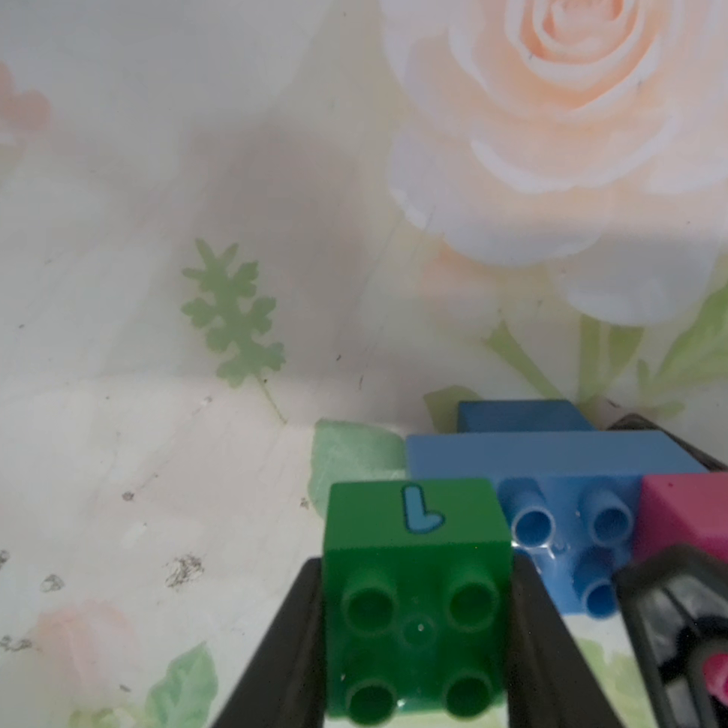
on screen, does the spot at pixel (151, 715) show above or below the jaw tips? Below.
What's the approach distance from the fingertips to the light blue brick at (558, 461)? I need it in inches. Approximately 1.0 inches.
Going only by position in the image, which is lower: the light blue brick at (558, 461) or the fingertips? The fingertips.
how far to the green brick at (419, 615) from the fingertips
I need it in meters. Approximately 0.014 meters.
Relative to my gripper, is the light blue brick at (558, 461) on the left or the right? Right.
